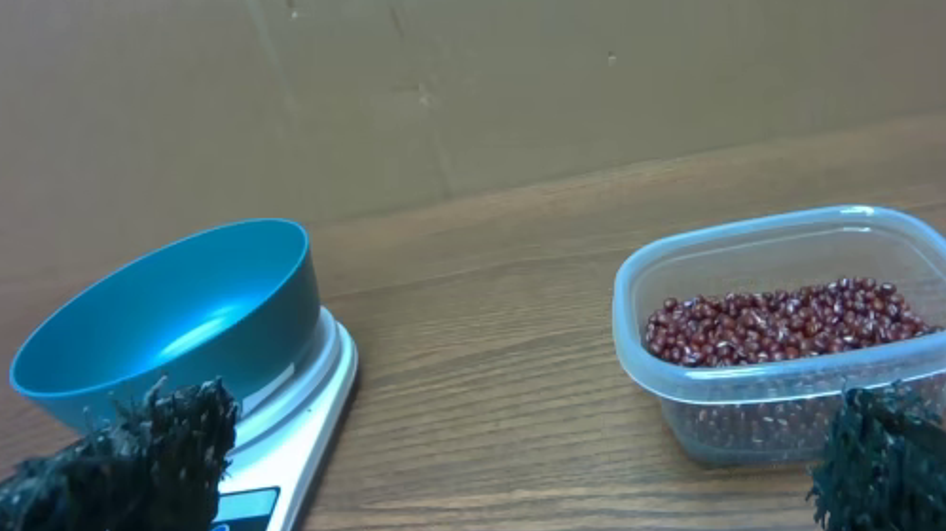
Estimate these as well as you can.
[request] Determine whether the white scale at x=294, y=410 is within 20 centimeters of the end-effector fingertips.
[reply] No.
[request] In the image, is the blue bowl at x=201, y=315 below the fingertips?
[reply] No.
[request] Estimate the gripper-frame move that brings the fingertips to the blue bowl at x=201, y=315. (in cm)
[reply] Left: 23.8 centimeters / down: 18.9 centimeters / forward: 28.5 centimeters.
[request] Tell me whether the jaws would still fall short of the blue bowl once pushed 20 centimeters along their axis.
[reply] Yes.
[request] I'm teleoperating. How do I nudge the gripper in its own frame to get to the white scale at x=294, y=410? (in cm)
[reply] Left: 14.1 centimeters / down: 19.3 centimeters / forward: 20.0 centimeters.
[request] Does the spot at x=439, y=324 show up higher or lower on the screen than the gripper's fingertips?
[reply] Higher.
